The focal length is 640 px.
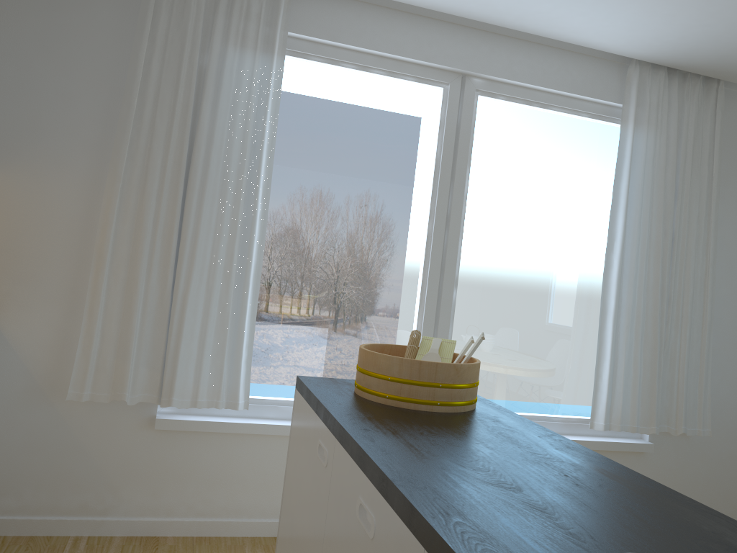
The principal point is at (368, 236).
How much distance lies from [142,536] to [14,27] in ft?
7.79

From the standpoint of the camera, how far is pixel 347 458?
141 cm

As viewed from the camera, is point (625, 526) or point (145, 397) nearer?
point (625, 526)

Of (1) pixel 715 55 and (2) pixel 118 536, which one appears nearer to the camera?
(2) pixel 118 536

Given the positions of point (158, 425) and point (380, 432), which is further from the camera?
point (158, 425)

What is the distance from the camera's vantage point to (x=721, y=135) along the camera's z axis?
3.80 meters

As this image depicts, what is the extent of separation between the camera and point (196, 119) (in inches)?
119

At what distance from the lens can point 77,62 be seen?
2.91 metres

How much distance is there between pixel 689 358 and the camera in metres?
3.66

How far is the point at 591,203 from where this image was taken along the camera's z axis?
3733 millimetres

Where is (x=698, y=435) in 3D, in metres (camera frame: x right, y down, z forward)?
(1.90, 1.15, 3.68)

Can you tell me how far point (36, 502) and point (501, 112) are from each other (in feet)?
9.85

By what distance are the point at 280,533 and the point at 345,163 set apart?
6.13 feet

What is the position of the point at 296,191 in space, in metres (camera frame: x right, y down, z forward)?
(-0.37, -0.23, 3.26)

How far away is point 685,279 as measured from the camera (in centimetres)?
370

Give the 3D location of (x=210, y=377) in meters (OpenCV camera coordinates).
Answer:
(-0.72, 0.65, 2.92)

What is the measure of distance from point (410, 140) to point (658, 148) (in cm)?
146

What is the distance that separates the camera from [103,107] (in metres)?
2.93

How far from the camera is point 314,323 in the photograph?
327cm

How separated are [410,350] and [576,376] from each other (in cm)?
197

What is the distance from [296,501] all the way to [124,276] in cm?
148

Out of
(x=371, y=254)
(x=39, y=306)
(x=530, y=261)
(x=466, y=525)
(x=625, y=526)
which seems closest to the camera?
(x=466, y=525)

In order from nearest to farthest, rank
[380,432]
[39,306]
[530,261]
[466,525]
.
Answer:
[466,525], [380,432], [39,306], [530,261]
